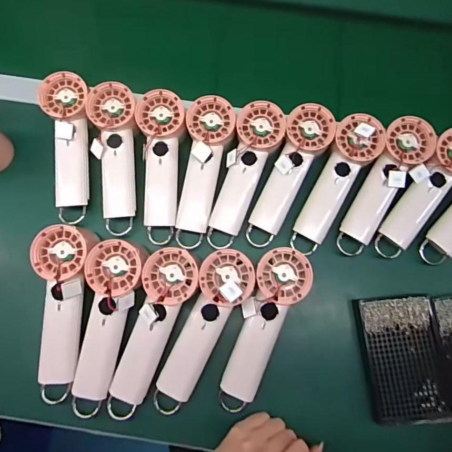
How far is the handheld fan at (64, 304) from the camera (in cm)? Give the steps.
Edges: (70, 225), (43, 401)
Real size ≈ 20.9 cm
Size in the image = sqrt((70 - 43)^2 + (401 - 225)^2) = 178 px
Focal length ≈ 380 px
Depth = focal length * real size / size in the image = 380 * 20.9 / 178 = 44.6 cm
